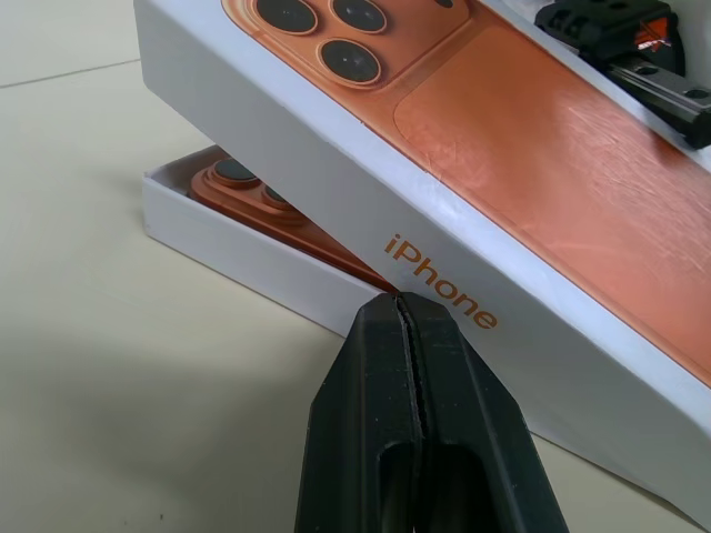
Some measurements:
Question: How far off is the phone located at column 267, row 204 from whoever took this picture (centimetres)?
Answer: Estimated at 12.0 centimetres.

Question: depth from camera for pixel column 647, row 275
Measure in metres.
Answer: Somewhere near 0.095 metres.

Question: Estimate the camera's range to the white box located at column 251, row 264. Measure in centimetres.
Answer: Roughly 12.3 centimetres.

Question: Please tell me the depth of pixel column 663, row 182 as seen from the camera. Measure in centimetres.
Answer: The depth is 11.7 centimetres.

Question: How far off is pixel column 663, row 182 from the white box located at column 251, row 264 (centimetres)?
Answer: Approximately 11.5 centimetres.

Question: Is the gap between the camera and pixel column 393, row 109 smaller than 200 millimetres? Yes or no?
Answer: yes

